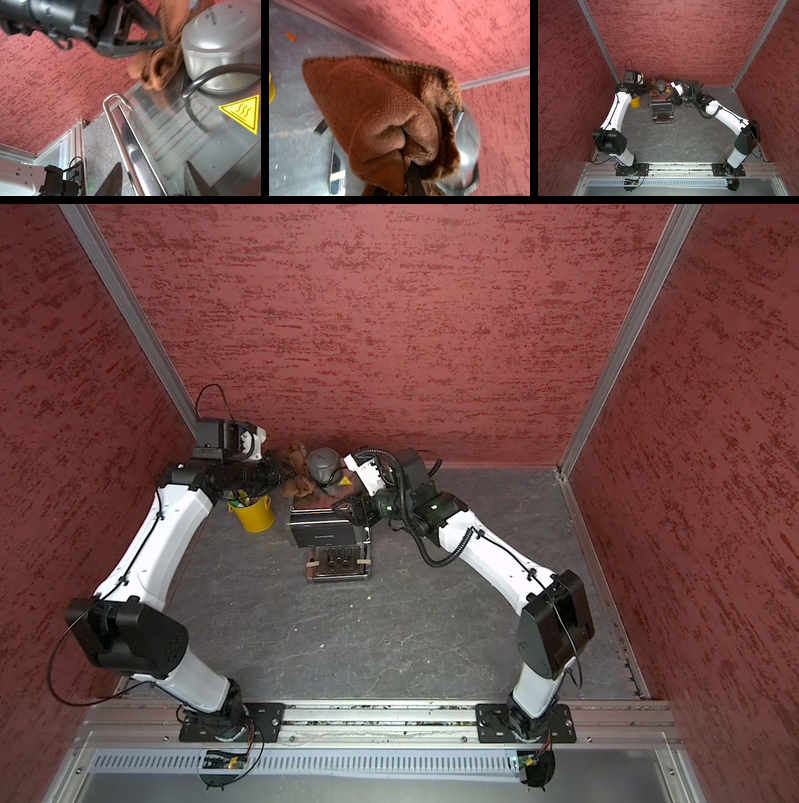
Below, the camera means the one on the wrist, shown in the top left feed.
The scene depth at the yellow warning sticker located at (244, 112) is 0.095 m.
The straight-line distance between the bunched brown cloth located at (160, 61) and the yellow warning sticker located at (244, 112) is 0.101 m.
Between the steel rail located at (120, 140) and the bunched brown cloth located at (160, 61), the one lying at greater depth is the bunched brown cloth.
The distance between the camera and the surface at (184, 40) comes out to 0.113 m.
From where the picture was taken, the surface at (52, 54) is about 0.523 m away.
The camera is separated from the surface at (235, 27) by 0.084 m.
